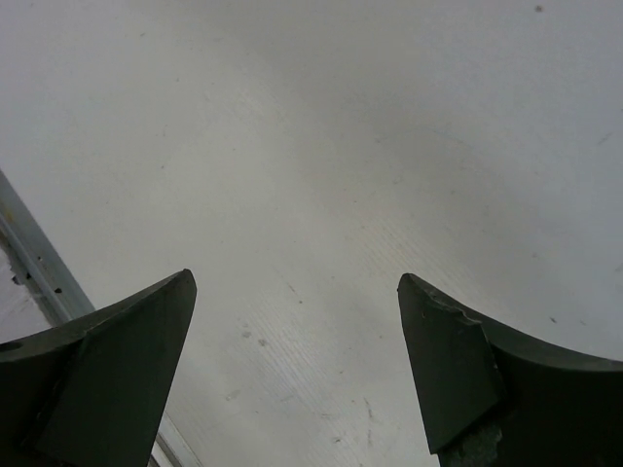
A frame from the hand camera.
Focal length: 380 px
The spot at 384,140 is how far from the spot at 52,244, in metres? About 0.336 m.
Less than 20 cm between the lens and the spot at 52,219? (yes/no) No
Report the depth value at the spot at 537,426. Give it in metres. That's 0.062 m.
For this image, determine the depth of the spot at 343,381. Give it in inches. 12.4 in from the camera.
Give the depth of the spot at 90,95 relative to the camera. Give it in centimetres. Approximately 38.9 cm.
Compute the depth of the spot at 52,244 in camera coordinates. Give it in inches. 14.7 in or so.
